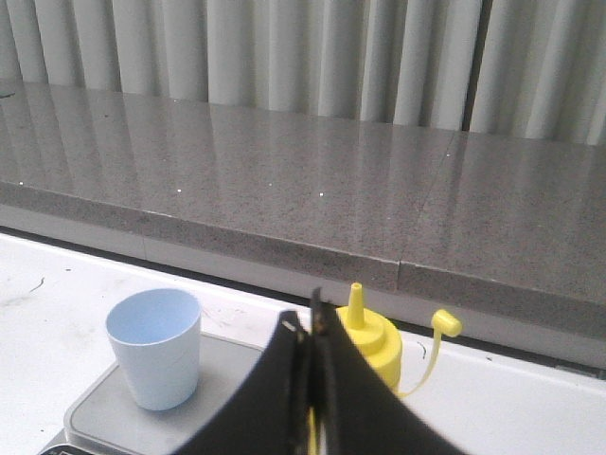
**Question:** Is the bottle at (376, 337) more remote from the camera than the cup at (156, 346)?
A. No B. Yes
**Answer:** A

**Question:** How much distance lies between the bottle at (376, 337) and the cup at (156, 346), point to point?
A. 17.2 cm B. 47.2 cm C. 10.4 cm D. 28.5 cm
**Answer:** A

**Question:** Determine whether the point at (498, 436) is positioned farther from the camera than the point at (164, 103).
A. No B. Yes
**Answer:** A

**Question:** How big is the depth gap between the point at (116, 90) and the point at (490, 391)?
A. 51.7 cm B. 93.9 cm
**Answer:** B

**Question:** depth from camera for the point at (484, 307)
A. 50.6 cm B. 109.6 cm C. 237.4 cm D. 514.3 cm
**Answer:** A

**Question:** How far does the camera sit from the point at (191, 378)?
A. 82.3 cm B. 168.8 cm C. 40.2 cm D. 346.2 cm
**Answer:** C

